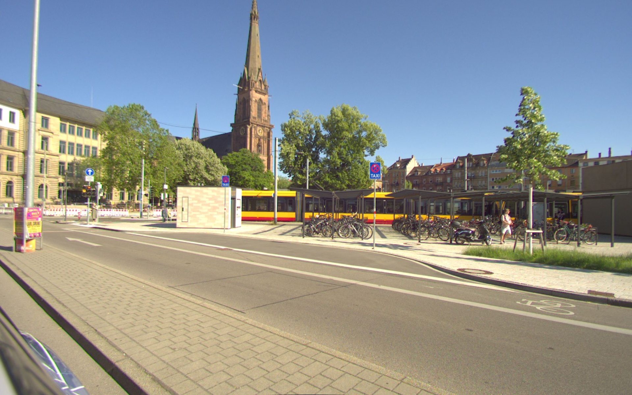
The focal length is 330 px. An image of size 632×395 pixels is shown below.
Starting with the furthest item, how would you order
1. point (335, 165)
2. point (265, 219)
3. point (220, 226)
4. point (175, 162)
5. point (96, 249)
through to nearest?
point (175, 162) → point (335, 165) → point (265, 219) → point (220, 226) → point (96, 249)

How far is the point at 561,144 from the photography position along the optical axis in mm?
10546

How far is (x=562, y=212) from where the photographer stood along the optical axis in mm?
24786

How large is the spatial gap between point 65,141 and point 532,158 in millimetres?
84094

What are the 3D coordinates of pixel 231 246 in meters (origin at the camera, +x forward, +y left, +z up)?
(13.13, 3.19, -1.94)

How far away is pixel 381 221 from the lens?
106 ft

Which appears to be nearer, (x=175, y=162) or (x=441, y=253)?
(x=441, y=253)

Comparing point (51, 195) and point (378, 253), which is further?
point (51, 195)

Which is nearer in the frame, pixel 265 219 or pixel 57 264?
pixel 57 264

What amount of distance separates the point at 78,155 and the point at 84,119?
8.85 metres

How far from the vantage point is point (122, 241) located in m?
14.7

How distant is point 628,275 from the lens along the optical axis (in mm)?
8036

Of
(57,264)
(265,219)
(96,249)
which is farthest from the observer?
(265,219)

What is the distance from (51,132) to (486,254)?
81.6m

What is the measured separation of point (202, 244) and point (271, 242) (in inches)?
114

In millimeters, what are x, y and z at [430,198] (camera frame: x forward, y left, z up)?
(20420, -7392, -136)

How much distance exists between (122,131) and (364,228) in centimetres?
6750

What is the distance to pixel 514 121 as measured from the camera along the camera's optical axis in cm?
1194

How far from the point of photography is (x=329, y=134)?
63.4 m

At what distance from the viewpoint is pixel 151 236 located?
17510 millimetres

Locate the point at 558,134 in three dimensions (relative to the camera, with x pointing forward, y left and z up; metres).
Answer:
(10.63, -8.01, 1.96)

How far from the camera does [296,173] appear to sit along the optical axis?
200 ft

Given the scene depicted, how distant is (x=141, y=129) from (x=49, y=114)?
792 inches
